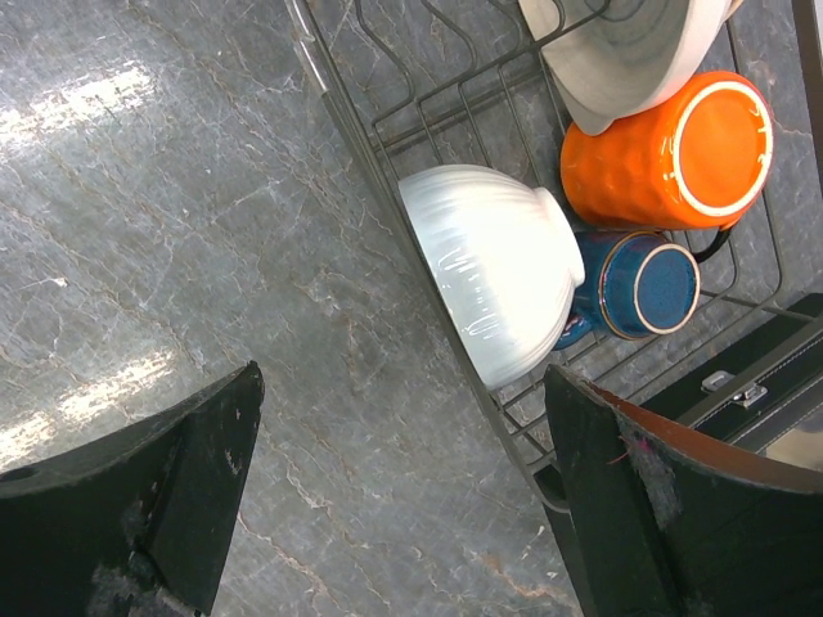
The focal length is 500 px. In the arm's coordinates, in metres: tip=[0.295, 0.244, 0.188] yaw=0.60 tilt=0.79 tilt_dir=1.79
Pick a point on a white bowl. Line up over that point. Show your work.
White bowl: pixel (495, 238)
Where the gripper would land: (304, 305)
Error right in the picture ≈ 0.063 m
Error up in the picture ≈ 0.041 m
Picture right, in the arm's axes = (cos(yaw), sin(yaw)) = (cos(0.60), sin(0.60)) = (0.825, 0.565)
Picture up, in the arm's axes = (-sin(yaw), cos(yaw)) = (-0.565, 0.825)
Move = error right · picture right + error up · picture up = 0.063 · (0.825, 0.565) + 0.041 · (-0.565, 0.825) = (0.029, 0.069) m
Goal = tip + move = (0.295, 0.244) + (0.029, 0.069) = (0.324, 0.313) m
Length of the move = √(0.029² + 0.069²) = 0.075 m
Lined up before the move (within 0.02 m)? 0.075 ≥ 0.02, so no
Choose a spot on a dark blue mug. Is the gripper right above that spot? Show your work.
Dark blue mug: pixel (638, 292)
Where the gripper would land: (304, 305)
Error right in the picture ≈ 0.161 m
Error up in the picture ≈ 0.012 m
Picture right, in the arm's axes = (cos(yaw), sin(yaw)) = (cos(0.60), sin(0.60)) = (0.825, 0.565)
Picture up, in the arm's axes = (-sin(yaw), cos(yaw)) = (-0.565, 0.825)
Move = error right · picture right + error up · picture up = 0.161 · (0.825, 0.565) + 0.012 · (-0.565, 0.825) = (0.126, 0.101) m
Goal = tip + move = (0.295, 0.244) + (0.126, 0.101) = (0.421, 0.345) m
Length of the move = √(0.126² + 0.101²) = 0.161 m
Lined up (within 0.02 m)? 0.161 ≥ 0.02, so no
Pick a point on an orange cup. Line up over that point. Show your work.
Orange cup: pixel (684, 163)
Where the gripper would land: (304, 305)
Error right in the picture ≈ 0.181 m
Error up in the picture ≈ 0.080 m
Picture right, in the arm's axes = (cos(yaw), sin(yaw)) = (cos(0.60), sin(0.60)) = (0.825, 0.565)
Picture up, in the arm's axes = (-sin(yaw), cos(yaw)) = (-0.565, 0.825)
Move = error right · picture right + error up · picture up = 0.181 · (0.825, 0.565) + 0.080 · (-0.565, 0.825) = (0.104, 0.168) m
Goal = tip + move = (0.295, 0.244) + (0.104, 0.168) = (0.399, 0.412) m
Length of the move = √(0.104² + 0.168²) = 0.198 m
Lined up before the move (within 0.02 m)? 0.198 ≥ 0.02, so no
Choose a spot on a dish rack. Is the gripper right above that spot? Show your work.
Dish rack: pixel (409, 112)
Where the gripper would land: (304, 305)
Error right in the picture ≈ 0.068 m
Error up in the picture ≈ 0.118 m
Picture right, in the arm's axes = (cos(yaw), sin(yaw)) = (cos(0.60), sin(0.60)) = (0.825, 0.565)
Picture up, in the arm's axes = (-sin(yaw), cos(yaw)) = (-0.565, 0.825)
Move = error right · picture right + error up · picture up = 0.068 · (0.825, 0.565) + 0.118 · (-0.565, 0.825) = (-0.011, 0.136) m
Goal = tip + move = (0.295, 0.244) + (-0.011, 0.136) = (0.284, 0.380) m
Length of the move = √((-0.011)² + 0.136²) = 0.136 m
Lined up (within 0.02 m)? 0.136 ≥ 0.02, so no
